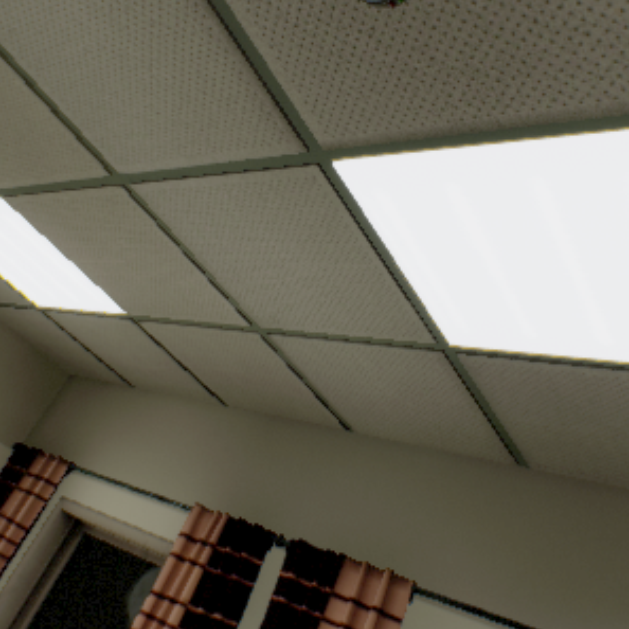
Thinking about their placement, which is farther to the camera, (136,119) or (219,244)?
(219,244)

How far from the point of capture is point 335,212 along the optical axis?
7.12 ft

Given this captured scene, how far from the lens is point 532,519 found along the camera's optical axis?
10.2 ft

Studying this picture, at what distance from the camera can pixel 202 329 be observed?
3555mm

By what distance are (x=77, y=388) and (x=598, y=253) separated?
15.3 feet

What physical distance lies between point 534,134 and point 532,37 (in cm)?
28

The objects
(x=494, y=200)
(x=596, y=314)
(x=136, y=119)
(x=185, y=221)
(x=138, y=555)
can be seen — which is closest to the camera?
(x=494, y=200)

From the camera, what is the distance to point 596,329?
82.6 inches

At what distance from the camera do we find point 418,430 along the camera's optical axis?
3438 millimetres

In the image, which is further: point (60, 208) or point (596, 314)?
point (60, 208)

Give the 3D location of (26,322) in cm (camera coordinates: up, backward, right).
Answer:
(-3, -496, -207)

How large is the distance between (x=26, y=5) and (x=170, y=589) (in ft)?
9.68

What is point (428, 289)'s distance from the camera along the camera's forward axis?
2314mm

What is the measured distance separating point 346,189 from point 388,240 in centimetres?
23

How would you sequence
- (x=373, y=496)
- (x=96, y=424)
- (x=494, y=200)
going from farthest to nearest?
(x=96, y=424)
(x=373, y=496)
(x=494, y=200)

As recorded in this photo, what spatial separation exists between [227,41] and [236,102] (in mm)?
223

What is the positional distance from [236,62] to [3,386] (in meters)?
4.31

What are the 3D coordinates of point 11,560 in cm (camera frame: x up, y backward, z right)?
(-151, -454, -191)

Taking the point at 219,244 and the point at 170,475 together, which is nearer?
the point at 219,244

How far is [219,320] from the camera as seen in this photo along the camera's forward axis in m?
3.36

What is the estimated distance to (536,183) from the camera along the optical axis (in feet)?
5.52

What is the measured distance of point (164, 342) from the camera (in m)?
3.99

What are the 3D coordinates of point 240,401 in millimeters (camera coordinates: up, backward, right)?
(-510, -4301, -456)
